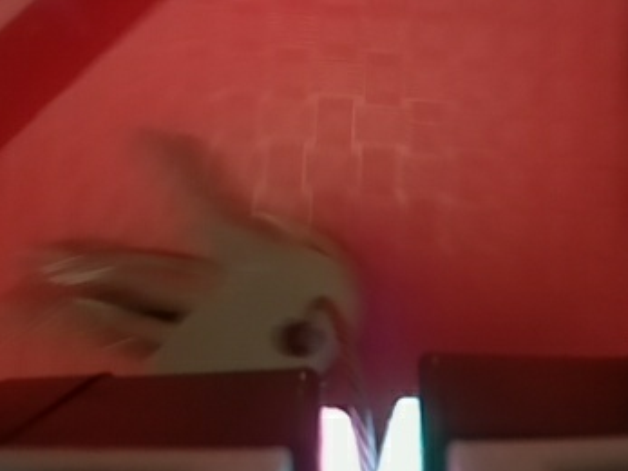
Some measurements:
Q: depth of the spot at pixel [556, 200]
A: The z-distance from the camera to the spot at pixel [556, 200] is 0.106 m.
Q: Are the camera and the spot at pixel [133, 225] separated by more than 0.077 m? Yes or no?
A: Yes.
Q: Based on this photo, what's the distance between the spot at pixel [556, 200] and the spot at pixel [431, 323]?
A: The distance separating the spot at pixel [556, 200] and the spot at pixel [431, 323] is roughly 0.032 m.
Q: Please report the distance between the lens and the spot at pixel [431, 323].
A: In this image, the depth of the spot at pixel [431, 323] is roughly 0.107 m.
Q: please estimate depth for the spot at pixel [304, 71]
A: The camera is separated from the spot at pixel [304, 71] by 0.106 m.
